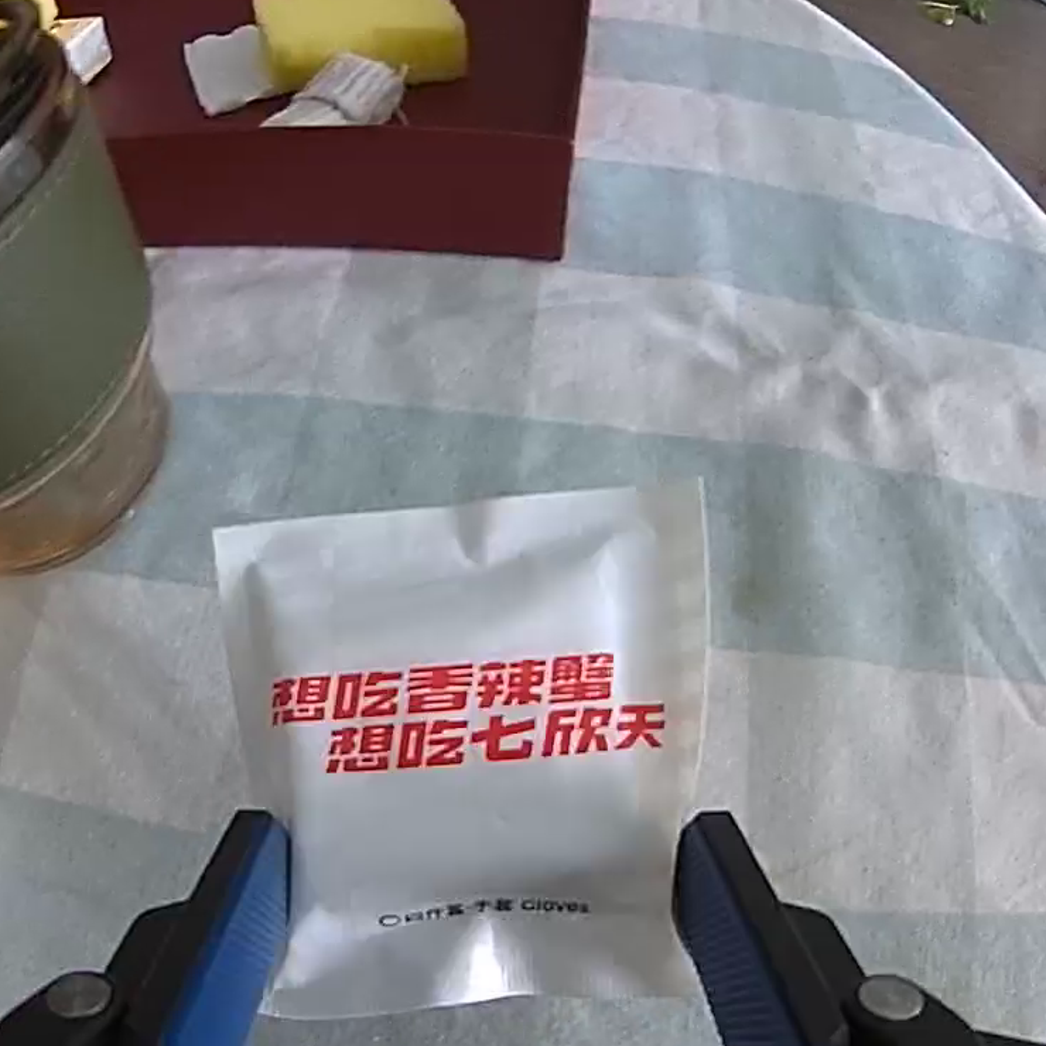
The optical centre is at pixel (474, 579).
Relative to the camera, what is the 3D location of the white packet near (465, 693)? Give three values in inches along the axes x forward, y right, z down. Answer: (5.0, -0.1, 0.5)
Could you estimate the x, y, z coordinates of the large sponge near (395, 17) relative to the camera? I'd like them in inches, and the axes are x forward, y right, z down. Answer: (9.4, -1.1, -7.8)
